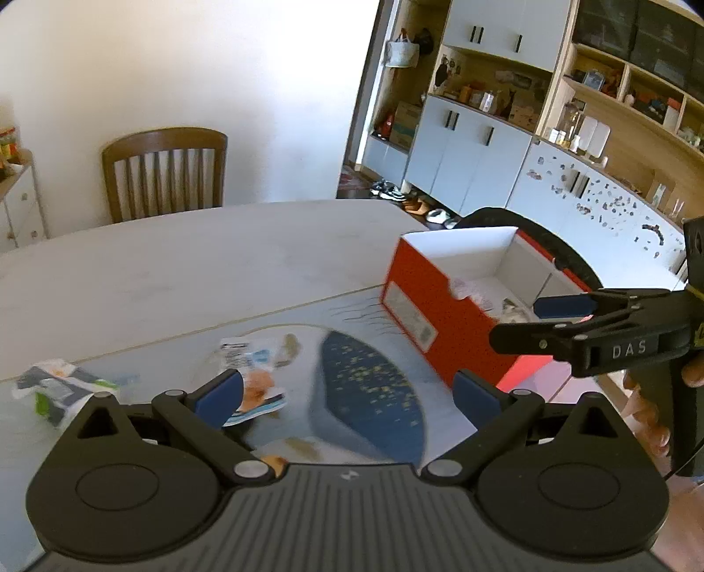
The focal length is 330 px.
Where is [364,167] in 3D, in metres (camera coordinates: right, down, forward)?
(0.137, -1.290, 3.166)

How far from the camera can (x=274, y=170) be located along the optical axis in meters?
1.27

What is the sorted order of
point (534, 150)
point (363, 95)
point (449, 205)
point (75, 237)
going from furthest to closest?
point (363, 95)
point (449, 205)
point (534, 150)
point (75, 237)

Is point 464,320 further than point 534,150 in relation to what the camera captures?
No

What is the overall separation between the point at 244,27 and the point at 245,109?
328 millimetres

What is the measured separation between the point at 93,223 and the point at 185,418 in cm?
129.0

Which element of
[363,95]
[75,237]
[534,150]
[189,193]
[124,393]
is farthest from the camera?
[363,95]

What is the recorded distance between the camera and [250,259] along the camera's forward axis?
18.93 inches

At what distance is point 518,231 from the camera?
53.0cm

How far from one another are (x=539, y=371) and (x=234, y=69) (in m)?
1.23

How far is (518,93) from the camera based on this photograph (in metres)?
1.91

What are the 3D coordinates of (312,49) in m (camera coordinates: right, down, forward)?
(-0.143, -0.928, 0.988)

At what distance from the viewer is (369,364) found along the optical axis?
37.7 cm

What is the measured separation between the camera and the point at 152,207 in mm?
1035

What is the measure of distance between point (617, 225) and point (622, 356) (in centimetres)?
192.9

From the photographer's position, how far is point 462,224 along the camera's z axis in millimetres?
912

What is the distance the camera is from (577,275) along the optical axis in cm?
68.8

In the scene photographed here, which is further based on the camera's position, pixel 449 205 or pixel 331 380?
pixel 449 205

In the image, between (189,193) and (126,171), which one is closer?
(126,171)

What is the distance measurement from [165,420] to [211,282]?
0.38 meters

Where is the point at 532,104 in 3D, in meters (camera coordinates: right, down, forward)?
(1.321, -1.380, 1.826)

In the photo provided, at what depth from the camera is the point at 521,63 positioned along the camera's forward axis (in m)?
1.60

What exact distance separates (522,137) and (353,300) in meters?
1.99
